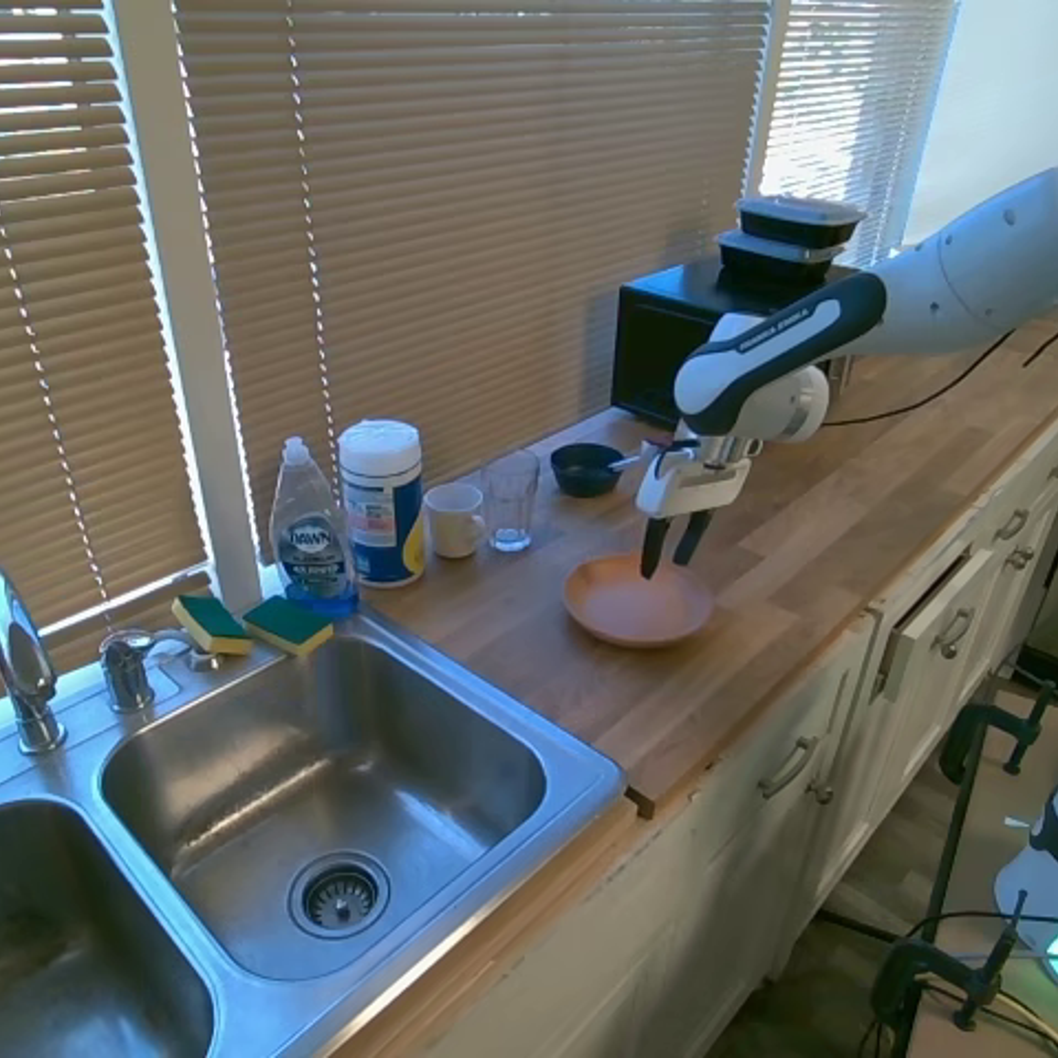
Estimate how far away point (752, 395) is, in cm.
90.9
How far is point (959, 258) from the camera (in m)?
0.740
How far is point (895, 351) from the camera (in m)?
0.815
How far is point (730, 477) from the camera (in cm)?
115.9
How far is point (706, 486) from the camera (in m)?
1.119
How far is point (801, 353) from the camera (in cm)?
84.1
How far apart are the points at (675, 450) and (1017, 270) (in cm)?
41.5
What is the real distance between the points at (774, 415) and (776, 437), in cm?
4.1
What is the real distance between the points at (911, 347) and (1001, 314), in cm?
7.7
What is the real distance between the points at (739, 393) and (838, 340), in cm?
11.4
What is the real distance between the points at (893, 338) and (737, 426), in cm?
18.6
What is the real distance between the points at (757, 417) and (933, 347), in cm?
18.7
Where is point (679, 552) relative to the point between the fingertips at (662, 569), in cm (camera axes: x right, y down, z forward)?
3.0, -2.3, 2.4
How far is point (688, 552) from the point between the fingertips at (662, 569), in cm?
4.7
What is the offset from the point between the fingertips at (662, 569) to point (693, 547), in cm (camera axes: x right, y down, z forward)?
4.3, -2.9, 0.8
